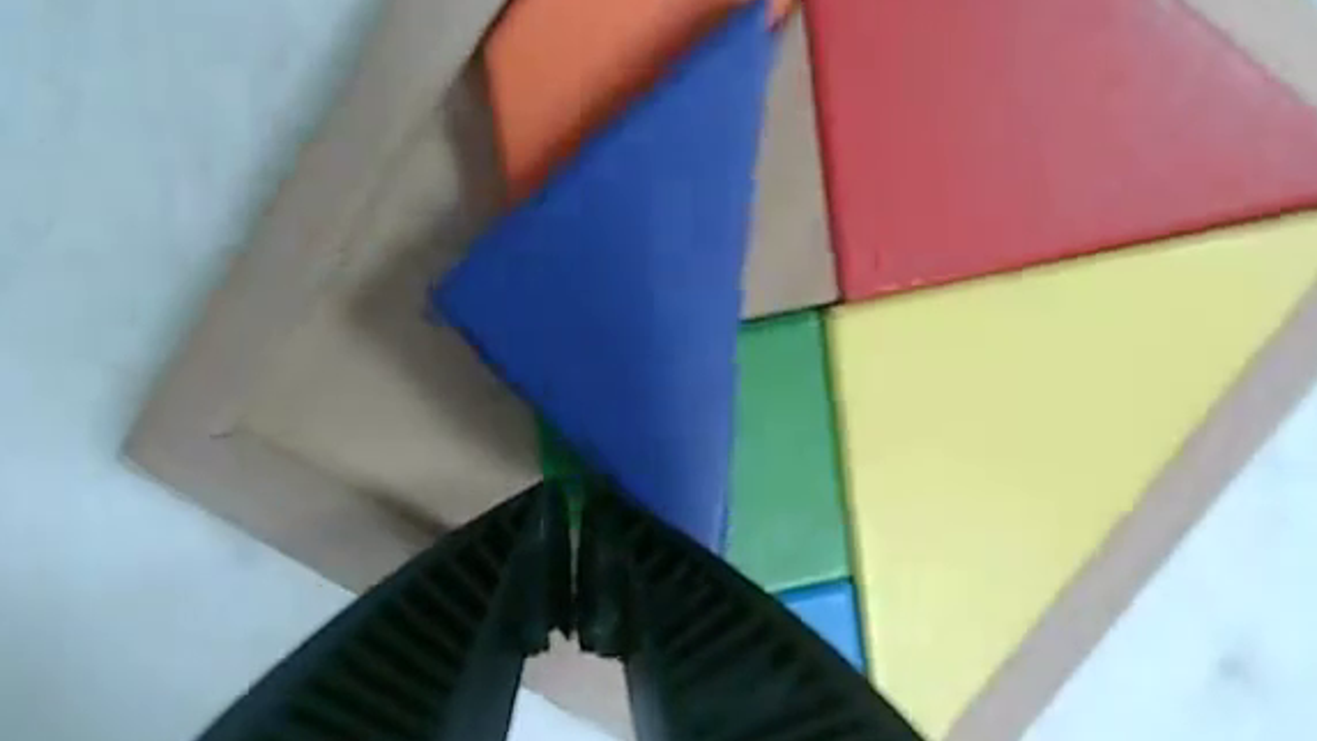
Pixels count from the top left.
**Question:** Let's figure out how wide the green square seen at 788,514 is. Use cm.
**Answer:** 1.2 cm

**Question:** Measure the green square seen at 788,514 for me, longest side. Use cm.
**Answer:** 3.3 cm

